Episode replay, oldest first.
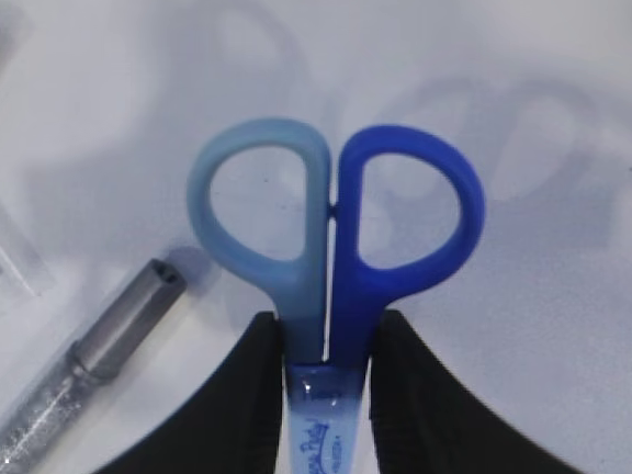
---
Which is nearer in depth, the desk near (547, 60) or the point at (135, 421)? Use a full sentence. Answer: Measured from the camera, the closer of the desk near (547, 60) and the point at (135, 421) is the desk near (547, 60).
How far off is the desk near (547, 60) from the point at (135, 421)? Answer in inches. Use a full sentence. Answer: The segment joining the point at (135, 421) and the desk near (547, 60) has a length of 5.8 inches.
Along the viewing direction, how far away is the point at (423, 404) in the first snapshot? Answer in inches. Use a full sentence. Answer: From where the picture was taken, the point at (423, 404) in the first snapshot is about 3.2 inches away.
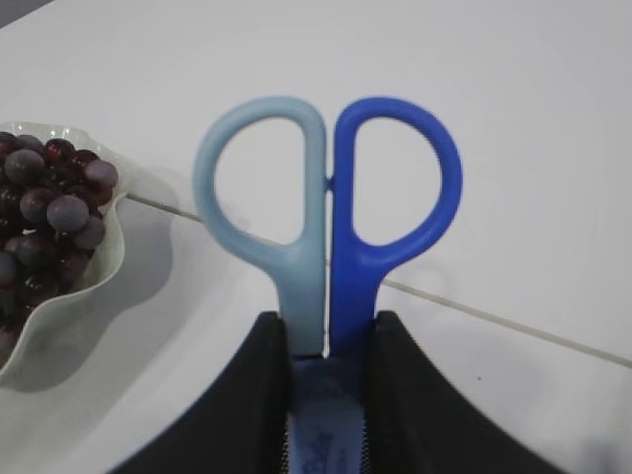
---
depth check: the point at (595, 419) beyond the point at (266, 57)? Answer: no
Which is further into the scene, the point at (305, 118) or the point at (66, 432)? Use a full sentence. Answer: Comparing the point at (305, 118) with the point at (66, 432), the object at greater depth is the point at (66, 432).
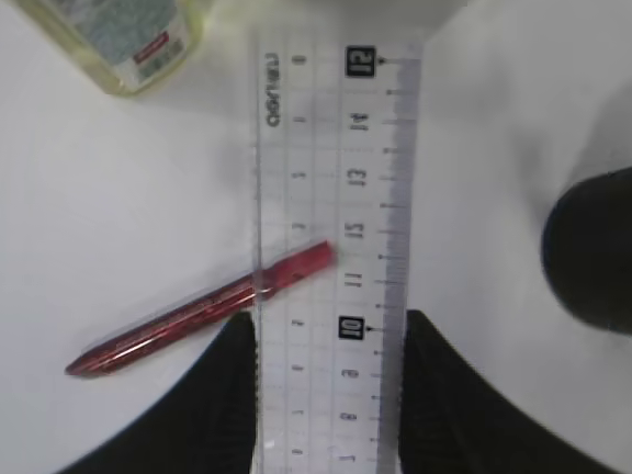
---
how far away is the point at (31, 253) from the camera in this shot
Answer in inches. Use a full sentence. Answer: The point at (31, 253) has a depth from the camera of 10.4 inches.
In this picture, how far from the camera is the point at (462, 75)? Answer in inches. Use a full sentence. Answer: The z-distance from the camera to the point at (462, 75) is 10.8 inches.
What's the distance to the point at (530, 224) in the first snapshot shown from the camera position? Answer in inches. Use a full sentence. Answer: The distance from the camera to the point at (530, 224) in the first snapshot shown is 5.6 inches.
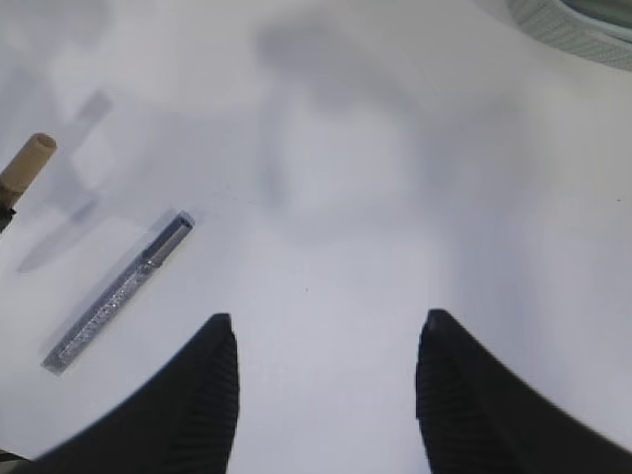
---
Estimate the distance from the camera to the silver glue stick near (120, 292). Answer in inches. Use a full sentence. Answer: Relative to the camera, the silver glue stick near (120, 292) sits at a depth of 13.3 inches.
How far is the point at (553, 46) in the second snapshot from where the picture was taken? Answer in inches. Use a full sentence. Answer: The camera depth at the point at (553, 46) in the second snapshot is 18.7 inches.
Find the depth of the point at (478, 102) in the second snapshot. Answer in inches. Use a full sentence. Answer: Looking through the camera, the point at (478, 102) in the second snapshot is about 16.8 inches away.
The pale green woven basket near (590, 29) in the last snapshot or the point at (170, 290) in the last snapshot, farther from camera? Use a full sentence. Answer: Seen from the camera, of the pale green woven basket near (590, 29) in the last snapshot and the point at (170, 290) in the last snapshot the further one is the point at (170, 290) in the last snapshot.
